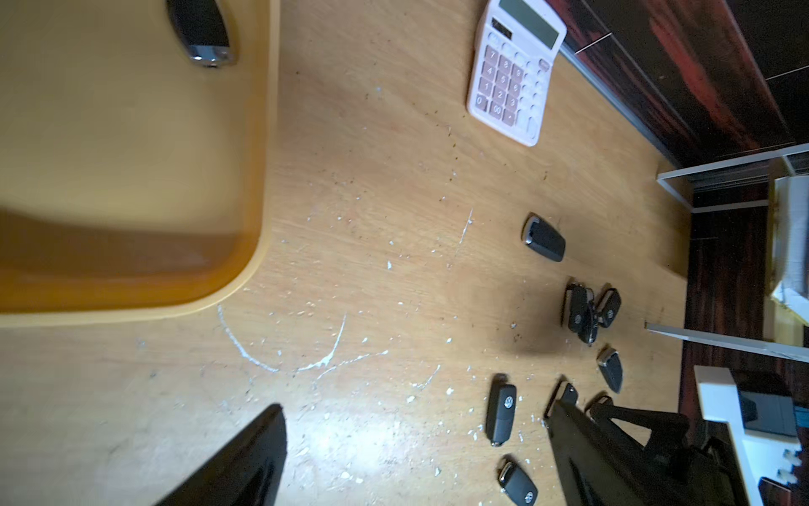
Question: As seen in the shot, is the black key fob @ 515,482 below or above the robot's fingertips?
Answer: In the shot, the black key fob @ 515,482 is below the robot's fingertips.

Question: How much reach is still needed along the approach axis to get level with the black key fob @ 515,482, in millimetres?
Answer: The along-axis distance from the fingertips to the black key fob @ 515,482 works out to 135mm.

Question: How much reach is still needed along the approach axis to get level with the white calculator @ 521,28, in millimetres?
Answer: The along-axis distance from the fingertips to the white calculator @ 521,28 works out to 365mm.

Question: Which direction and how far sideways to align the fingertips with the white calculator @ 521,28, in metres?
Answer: The lateral move that lines the hand up with the white calculator @ 521,28 is 0.130m to the right.

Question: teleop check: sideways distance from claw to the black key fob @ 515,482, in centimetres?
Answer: The left/right gap between the gripper fingers and the black key fob @ 515,482 measures 12.6cm to the right.

